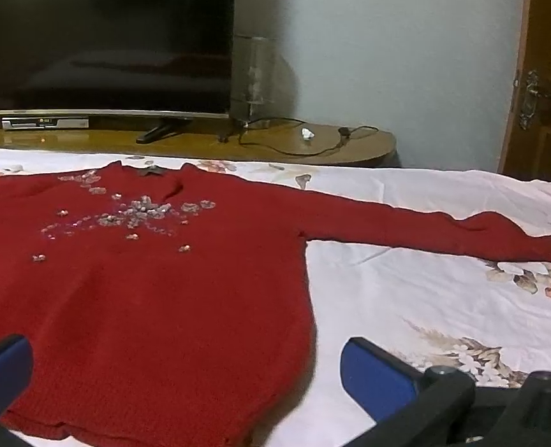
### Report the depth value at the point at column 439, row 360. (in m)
Around 0.413 m.

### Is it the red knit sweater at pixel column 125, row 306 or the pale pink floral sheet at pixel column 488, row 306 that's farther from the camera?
The pale pink floral sheet.

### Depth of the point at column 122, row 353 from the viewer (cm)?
Around 36.0 cm.

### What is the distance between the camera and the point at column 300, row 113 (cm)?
Around 154.8 cm.

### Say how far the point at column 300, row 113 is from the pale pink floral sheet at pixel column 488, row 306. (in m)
Around 1.149 m.

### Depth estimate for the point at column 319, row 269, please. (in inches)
Around 21.1 in.

